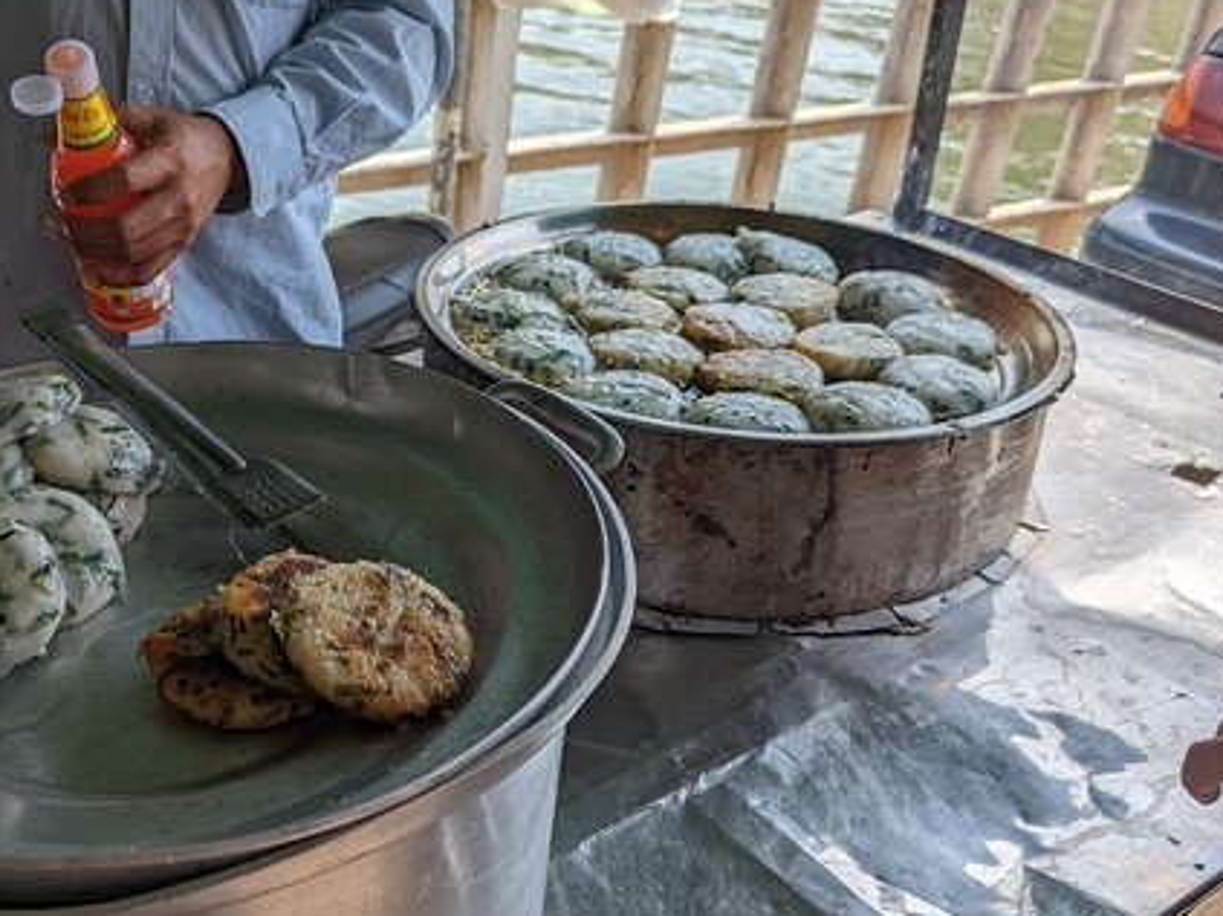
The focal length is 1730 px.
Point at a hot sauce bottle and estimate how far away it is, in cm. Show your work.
Position in the image: (88, 160)
Edges: (56, 44), (137, 327)
Apparent span = √((137 - 56)² + (327 - 44)²) = 294 px
Actual span ≈ 16.7 cm
Distance = focal length · actual span / apparent span = 1730 · 16.7 / 294 = 98.3 cm
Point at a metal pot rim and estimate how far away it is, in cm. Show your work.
Position in the image: (747, 437)
Edges: (412, 293), (1071, 379)
Apparent span = √((1071 - 412)² + (379 - 293)²) = 665 px
Actual span ≈ 48.8 cm
Distance = focal length · actual span / apparent span = 1730 · 48.8 / 665 = 127.0 cm
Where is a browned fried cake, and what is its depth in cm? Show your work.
Position in the image: (377, 640)
Edges: (284, 602), (466, 674)
Apparent span = √((466 - 284)² + (674 - 602)²) = 196 px
Actual span ≈ 9.2 cm
Distance = focal length · actual span / apparent span = 1730 · 9.2 / 196 = 81.2 cm
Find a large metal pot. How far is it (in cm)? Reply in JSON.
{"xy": [96, 709], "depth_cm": 84.2}
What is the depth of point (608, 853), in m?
1.036
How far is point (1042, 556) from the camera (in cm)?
138.0
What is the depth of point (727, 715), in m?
1.161
